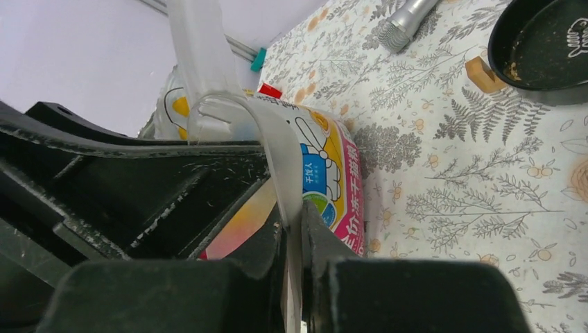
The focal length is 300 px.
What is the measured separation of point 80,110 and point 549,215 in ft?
2.916

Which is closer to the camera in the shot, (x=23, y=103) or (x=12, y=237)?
(x=12, y=237)

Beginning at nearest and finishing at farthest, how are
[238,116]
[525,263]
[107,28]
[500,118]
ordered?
1. [238,116]
2. [525,263]
3. [500,118]
4. [107,28]

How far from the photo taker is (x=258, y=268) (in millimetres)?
71

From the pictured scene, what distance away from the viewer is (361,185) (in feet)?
1.375

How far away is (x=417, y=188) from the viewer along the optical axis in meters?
0.379

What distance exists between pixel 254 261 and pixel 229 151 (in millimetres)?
76

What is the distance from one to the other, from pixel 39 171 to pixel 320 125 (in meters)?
0.301

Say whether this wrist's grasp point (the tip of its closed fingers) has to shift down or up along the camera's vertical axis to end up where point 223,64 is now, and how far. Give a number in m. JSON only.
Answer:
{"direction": "up", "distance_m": 0.073}

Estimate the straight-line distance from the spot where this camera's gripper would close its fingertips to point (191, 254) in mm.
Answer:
53

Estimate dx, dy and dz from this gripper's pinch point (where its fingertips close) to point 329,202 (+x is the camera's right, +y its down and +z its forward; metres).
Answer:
(0.037, 0.018, 0.189)

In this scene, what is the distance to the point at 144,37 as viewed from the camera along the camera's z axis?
81.4 cm

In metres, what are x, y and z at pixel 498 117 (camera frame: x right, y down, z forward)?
(0.220, -0.057, 0.325)

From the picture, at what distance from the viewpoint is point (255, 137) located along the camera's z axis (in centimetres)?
14.7

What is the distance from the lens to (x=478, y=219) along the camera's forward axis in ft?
1.021

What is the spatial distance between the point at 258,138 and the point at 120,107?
771 millimetres

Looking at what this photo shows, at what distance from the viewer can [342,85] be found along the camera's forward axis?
0.567 meters

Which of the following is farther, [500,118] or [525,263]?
[500,118]

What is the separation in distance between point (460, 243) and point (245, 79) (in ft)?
2.791

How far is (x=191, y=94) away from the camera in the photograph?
0.502 feet

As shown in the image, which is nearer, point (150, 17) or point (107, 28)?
point (107, 28)

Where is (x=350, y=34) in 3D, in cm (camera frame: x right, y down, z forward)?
(10.7, -27.1, 59.8)

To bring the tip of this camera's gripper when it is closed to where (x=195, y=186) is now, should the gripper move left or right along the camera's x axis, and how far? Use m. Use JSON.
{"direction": "left", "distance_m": 0.046}

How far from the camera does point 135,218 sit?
0.133 meters

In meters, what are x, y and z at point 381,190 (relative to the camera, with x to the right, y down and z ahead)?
(0.119, 0.029, 0.425)

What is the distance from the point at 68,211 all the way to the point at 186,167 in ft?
0.154

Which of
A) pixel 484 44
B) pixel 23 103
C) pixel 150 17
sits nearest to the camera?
pixel 484 44
